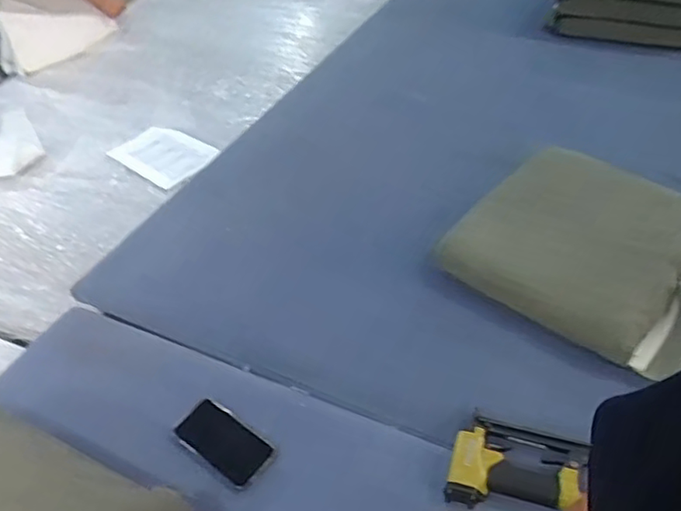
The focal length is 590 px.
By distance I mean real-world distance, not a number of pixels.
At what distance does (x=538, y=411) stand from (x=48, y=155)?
172.6 cm

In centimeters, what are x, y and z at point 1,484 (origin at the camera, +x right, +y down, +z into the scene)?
(-43.8, 29.6, 76.8)

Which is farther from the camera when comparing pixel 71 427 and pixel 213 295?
pixel 213 295

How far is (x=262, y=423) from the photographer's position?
0.935m

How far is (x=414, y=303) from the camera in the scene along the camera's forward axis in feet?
3.431

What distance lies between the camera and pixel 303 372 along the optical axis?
99.2 cm

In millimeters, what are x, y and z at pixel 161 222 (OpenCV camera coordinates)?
(-431, -79, 1423)

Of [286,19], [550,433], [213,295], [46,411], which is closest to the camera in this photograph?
[550,433]

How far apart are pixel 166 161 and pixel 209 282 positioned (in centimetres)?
76.9

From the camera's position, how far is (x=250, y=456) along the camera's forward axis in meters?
0.893

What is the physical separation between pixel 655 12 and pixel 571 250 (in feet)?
3.599

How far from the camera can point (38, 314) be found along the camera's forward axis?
1.386 metres

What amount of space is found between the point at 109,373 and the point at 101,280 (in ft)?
0.995

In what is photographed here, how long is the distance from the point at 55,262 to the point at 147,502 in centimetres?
95.4

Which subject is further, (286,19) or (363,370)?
(286,19)

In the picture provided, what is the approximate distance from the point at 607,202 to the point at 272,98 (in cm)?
133.0

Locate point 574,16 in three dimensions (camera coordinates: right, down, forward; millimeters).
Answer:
(694, -709, 1751)

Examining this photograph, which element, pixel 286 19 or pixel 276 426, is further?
pixel 286 19

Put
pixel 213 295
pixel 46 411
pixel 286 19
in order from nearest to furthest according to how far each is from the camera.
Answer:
pixel 46 411 < pixel 213 295 < pixel 286 19

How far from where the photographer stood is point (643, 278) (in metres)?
1.028

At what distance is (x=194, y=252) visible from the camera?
131.8 centimetres

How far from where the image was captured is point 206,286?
1.234 m

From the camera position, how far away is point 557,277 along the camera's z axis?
3.349 feet
